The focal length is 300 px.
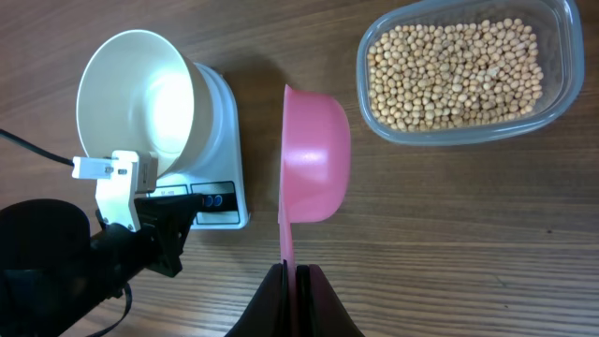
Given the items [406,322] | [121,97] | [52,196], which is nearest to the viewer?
[406,322]

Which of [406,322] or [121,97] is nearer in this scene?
[406,322]

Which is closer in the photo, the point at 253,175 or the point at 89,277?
the point at 89,277

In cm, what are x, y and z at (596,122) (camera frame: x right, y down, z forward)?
(26.9, -4.1, 26.9)

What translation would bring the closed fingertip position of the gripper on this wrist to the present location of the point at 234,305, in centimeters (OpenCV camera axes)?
(-8.2, 14.8, 30.7)

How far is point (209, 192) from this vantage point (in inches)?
15.34

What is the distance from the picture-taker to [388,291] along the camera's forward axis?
1.091 feet

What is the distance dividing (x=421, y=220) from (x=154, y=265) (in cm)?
28.2

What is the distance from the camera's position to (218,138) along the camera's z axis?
0.366 m

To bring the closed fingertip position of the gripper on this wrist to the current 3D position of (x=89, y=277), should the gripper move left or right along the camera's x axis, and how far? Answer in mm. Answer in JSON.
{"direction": "left", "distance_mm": 172}

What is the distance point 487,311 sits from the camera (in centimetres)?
30.0

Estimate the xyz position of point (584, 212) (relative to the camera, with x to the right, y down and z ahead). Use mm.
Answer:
(261, 40, 273)

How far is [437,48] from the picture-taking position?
26.7 centimetres

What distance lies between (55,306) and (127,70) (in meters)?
0.264

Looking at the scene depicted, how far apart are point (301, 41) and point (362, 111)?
0.492ft

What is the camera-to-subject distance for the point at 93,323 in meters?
0.498

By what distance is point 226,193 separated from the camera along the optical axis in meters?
0.381

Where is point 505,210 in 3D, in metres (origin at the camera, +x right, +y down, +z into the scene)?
(0.205, 0.041, 0.294)

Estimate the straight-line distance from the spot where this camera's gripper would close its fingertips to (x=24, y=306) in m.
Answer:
0.225

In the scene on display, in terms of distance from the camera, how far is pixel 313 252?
363mm

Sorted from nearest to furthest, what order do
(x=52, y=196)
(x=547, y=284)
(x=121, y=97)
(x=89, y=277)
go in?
(x=89, y=277), (x=547, y=284), (x=121, y=97), (x=52, y=196)

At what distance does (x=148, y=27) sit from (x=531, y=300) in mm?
582

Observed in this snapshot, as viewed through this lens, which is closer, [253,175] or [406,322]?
[406,322]

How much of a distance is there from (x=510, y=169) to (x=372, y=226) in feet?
0.477

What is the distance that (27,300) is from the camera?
0.671 ft

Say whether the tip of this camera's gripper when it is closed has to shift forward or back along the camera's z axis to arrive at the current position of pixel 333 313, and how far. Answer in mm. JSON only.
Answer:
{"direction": "back", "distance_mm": 32}

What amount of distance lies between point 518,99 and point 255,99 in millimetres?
278
